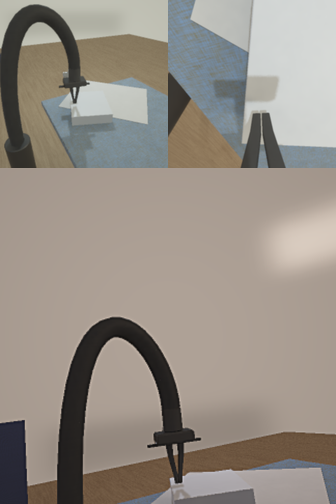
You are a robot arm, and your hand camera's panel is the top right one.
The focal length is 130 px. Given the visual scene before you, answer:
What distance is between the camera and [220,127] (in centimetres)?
25.2

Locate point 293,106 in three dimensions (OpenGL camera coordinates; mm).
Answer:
(47, -26, -138)

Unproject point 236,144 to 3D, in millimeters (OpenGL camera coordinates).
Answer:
(-34, -136, -290)

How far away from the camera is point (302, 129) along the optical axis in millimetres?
165

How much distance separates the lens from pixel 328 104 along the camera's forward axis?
13.4cm

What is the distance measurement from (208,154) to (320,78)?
82.60 inches

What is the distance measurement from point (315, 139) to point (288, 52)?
148mm

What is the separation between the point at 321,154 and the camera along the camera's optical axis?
314mm

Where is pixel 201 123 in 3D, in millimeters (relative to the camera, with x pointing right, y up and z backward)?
(-527, -414, -1396)

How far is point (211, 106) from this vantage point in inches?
8.51

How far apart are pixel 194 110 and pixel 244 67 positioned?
126.4 cm

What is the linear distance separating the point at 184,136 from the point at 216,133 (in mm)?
380

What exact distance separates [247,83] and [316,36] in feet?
0.23

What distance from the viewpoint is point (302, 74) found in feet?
0.37

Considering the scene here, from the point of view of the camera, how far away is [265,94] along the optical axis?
0.13 metres

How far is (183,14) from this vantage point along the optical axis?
13.4 centimetres

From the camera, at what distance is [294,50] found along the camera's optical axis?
3.87 inches
